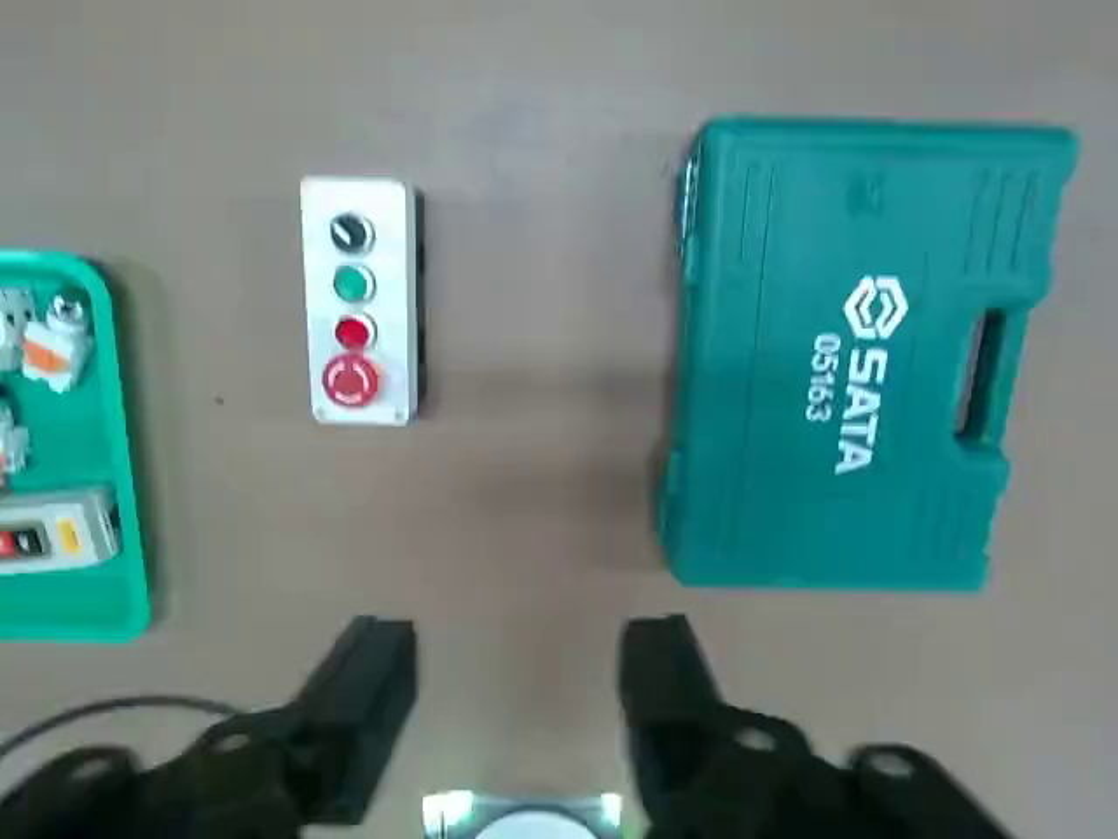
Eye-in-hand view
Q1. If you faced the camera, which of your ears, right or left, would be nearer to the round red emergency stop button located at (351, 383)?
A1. right

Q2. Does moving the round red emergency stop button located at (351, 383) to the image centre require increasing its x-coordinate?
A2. yes

